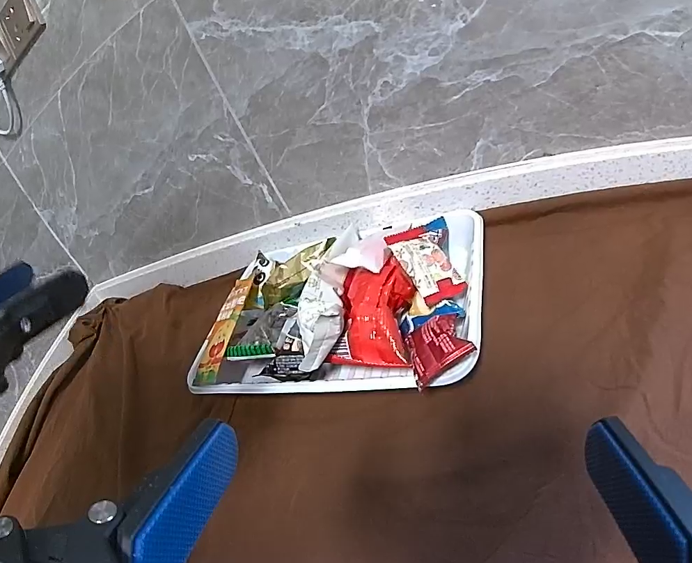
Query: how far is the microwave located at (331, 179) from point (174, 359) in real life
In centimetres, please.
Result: I don't see a microwave.
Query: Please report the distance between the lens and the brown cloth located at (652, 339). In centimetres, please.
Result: 23.1 cm
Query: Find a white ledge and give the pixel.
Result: (617, 158)
